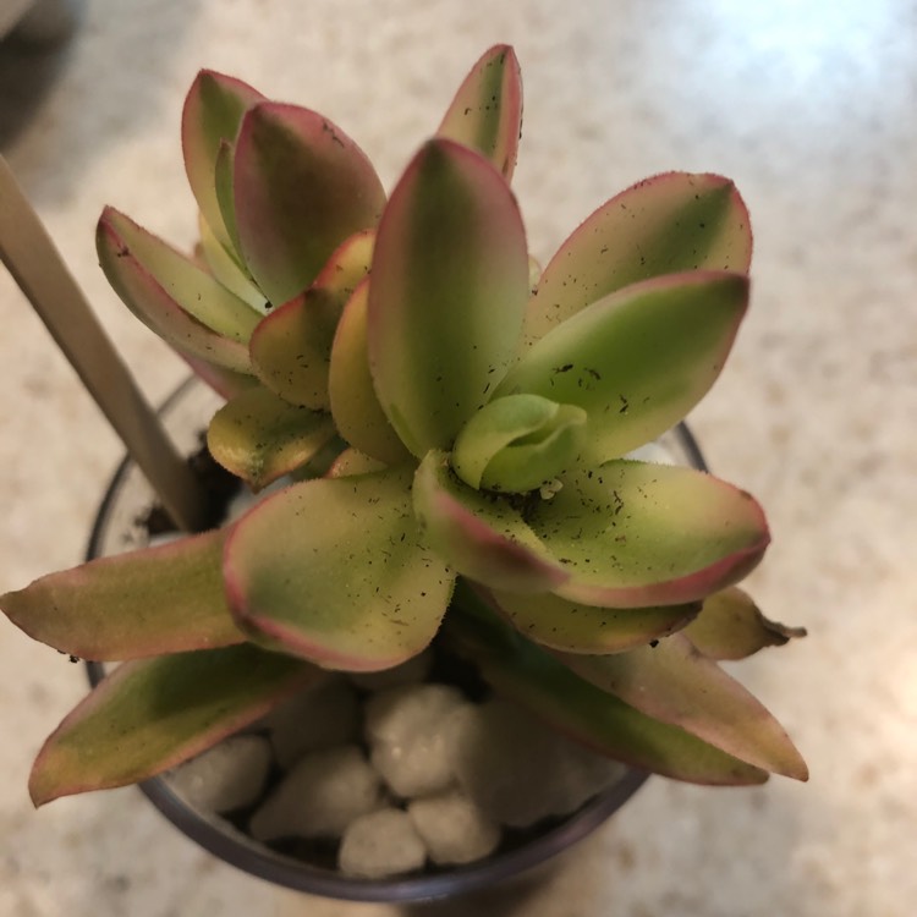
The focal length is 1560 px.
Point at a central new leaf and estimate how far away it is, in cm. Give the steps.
Position in the image: (444, 292)
Opposite edges: (422, 456), (461, 146)
Apparent size = √((461 − 422)² + (456 − 146)²) = 312 px
Actual size ≈ 4.0 cm
Distance from the camera = focal length × actual size / apparent size = 1560 × 4.0 / 312 = 20.0 cm
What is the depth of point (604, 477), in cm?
21.2
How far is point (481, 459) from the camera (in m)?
0.203
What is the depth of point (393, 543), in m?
0.206
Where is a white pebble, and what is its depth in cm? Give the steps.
Position in the image: (522, 764)
Opposite edges: (451, 736), (596, 792)
Apparent size = √((596 − 451)² + (792 − 736)²) = 155 px
Actual size ≈ 2.5 cm
Distance from the camera = focal length × actual size / apparent size = 1560 × 2.5 / 155 = 25.2 cm
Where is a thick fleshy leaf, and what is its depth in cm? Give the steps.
Position in the image: (591, 708)
Opposite edges: (444, 630), (762, 781)
Apparent size = √((762 − 444)² + (781 − 630)²) = 352 px
Actual size ≈ 5.3 cm
Distance from the camera = focal length × actual size / apparent size = 1560 × 5.3 / 352 = 23.5 cm
